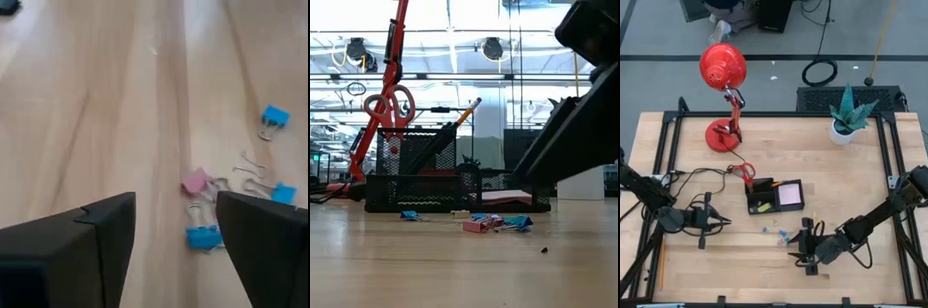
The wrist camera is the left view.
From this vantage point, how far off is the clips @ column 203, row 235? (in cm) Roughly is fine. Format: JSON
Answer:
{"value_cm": 13}
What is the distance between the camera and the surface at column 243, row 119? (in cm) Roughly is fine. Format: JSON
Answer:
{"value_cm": 19}
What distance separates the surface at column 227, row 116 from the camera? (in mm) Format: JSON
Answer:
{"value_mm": 188}
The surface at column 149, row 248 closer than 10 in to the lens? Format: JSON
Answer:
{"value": true}
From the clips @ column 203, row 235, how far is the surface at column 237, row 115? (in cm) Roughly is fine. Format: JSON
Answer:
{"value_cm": 9}
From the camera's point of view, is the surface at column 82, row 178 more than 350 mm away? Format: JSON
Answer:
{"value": false}
